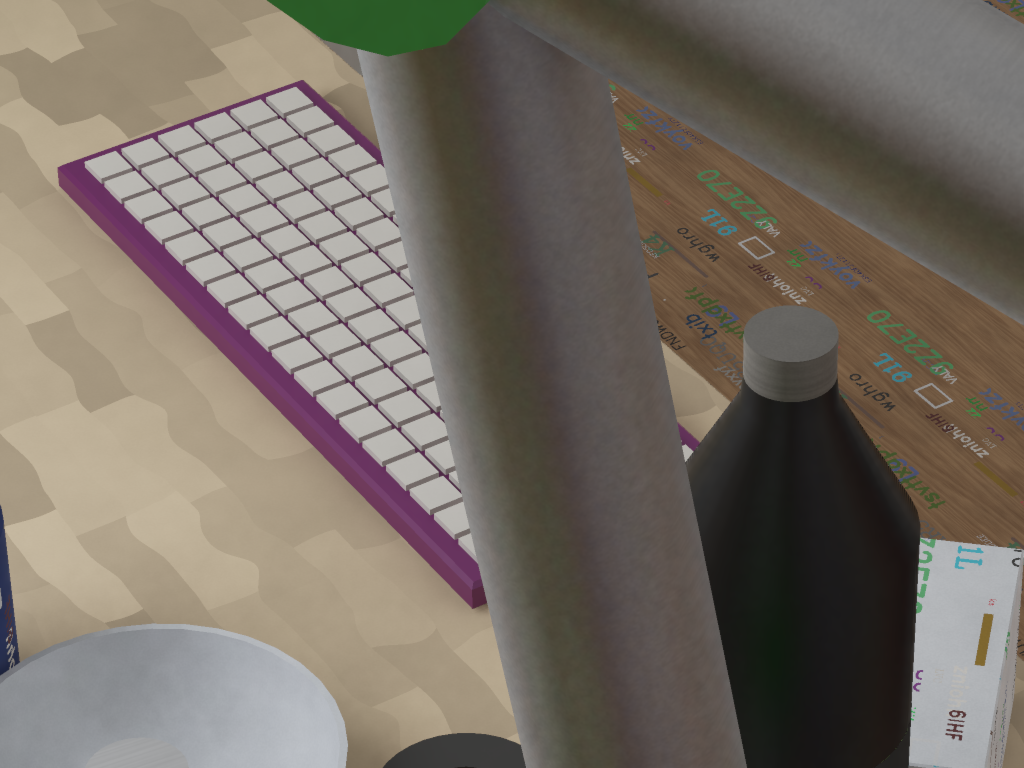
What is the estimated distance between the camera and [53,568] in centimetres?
178.2

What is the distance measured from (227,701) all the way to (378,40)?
62.5cm

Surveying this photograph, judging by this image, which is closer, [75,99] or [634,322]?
[634,322]

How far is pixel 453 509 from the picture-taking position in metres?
1.781

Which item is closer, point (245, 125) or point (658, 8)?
point (658, 8)

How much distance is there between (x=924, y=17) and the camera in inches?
41.89

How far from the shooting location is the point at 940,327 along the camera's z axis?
3299 mm

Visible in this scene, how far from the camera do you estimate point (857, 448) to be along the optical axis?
1.398 metres

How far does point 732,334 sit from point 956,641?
1.682 m

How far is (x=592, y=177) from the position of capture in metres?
1.144

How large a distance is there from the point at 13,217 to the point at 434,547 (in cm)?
32.1

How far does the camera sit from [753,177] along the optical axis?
3.461 m

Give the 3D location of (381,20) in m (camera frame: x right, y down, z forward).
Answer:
(-0.033, -0.091, 1.096)

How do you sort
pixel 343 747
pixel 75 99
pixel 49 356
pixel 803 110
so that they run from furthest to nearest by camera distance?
1. pixel 75 99
2. pixel 49 356
3. pixel 343 747
4. pixel 803 110

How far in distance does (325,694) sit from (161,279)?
330mm

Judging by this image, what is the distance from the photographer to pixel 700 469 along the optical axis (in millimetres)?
1408

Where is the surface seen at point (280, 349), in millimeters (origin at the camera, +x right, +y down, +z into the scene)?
(-99, -15, 1869)
